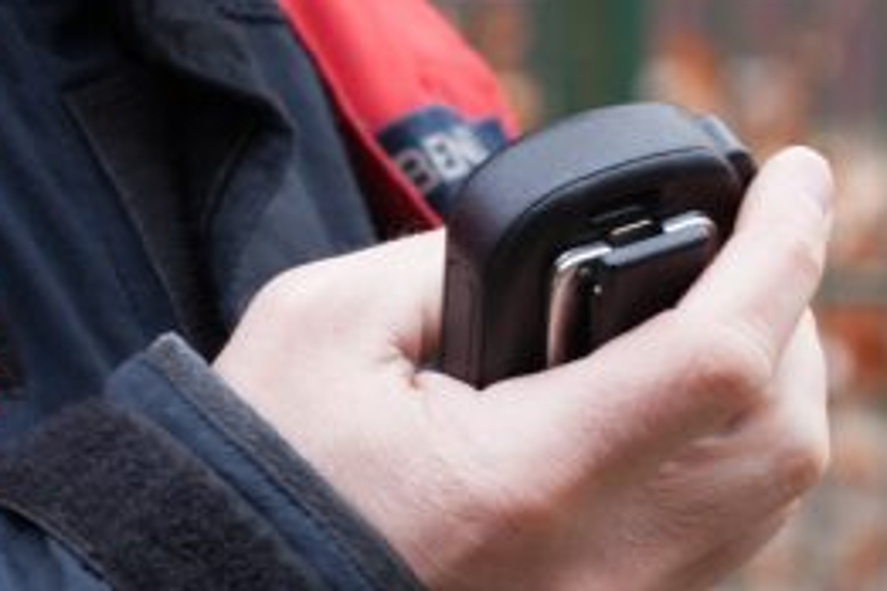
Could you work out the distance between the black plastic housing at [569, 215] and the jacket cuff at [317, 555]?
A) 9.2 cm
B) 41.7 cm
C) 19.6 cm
A

